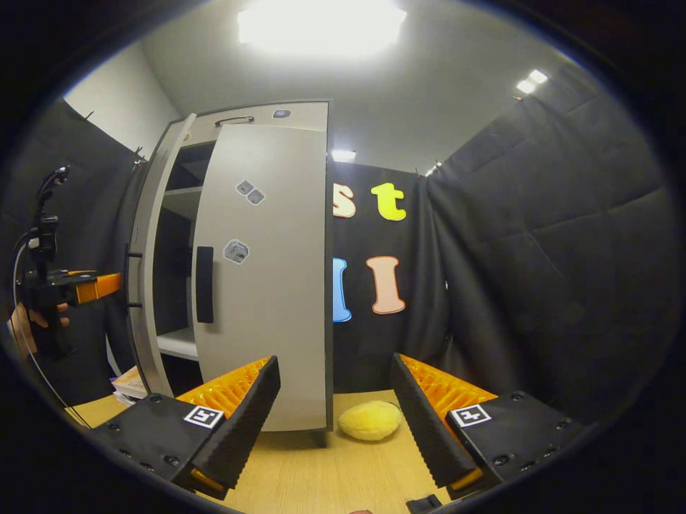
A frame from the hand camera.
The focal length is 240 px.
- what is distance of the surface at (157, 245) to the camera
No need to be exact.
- 48 centimetres
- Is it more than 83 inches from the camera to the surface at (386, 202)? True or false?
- False
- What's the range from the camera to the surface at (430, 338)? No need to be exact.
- 96 centimetres
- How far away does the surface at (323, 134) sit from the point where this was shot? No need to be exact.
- 44 centimetres
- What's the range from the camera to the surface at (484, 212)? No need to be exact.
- 80 centimetres
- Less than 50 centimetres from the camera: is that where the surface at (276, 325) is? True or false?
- True
